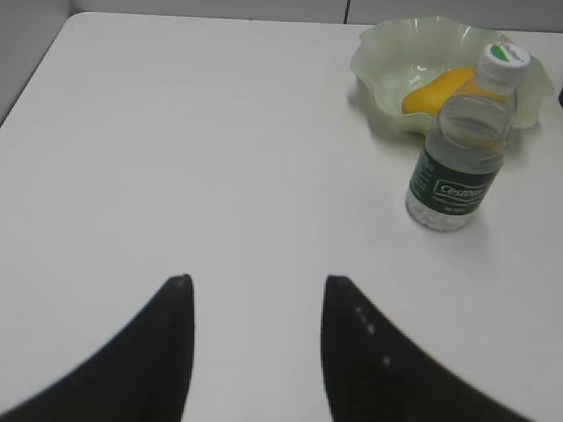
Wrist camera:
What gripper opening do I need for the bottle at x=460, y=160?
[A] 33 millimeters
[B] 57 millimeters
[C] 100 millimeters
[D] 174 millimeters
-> B
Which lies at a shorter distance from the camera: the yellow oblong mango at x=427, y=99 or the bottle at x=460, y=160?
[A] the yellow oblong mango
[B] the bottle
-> B
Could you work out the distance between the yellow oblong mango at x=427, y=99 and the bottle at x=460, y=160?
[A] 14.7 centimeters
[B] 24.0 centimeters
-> A
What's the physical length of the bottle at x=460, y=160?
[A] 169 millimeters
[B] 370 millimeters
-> A
